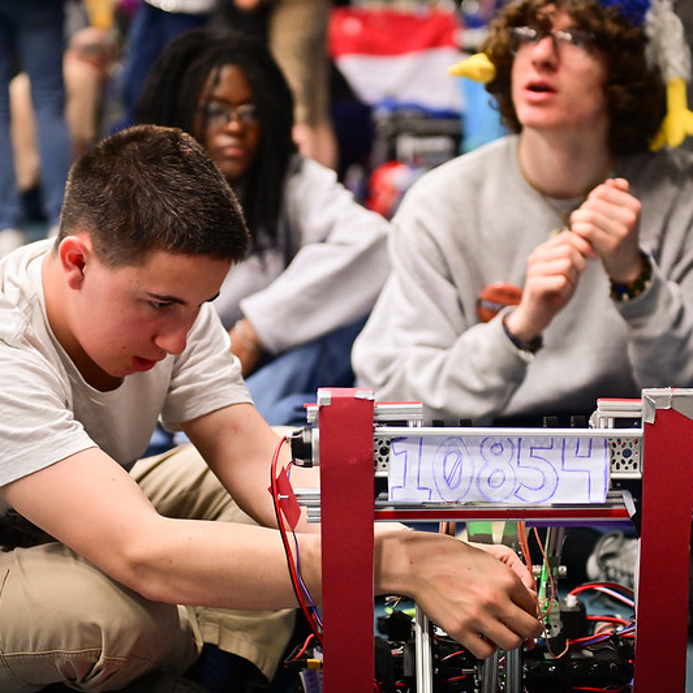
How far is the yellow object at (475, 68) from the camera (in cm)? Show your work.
Edge pixels: (450, 66), (494, 78)
Real span across the line of sight ~ 9.7 cm
Apparent span = sqrt((494 - 450)**2 + (78 - 66)**2) = 46 px
Focal length ~ 1120 px
Distance from the camera = focal length * real span / apparent span = 1120 * 9.7 / 46 = 236.2 cm
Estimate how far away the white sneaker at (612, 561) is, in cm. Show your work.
Edge pixels: (616, 531), (616, 583)
Real span across the line of sight ~ 10.1 cm
Apparent span = 583 - 531 = 52 px
Distance from the camera = focal length * real span / apparent span = 1120 * 10.1 / 52 = 217.5 cm
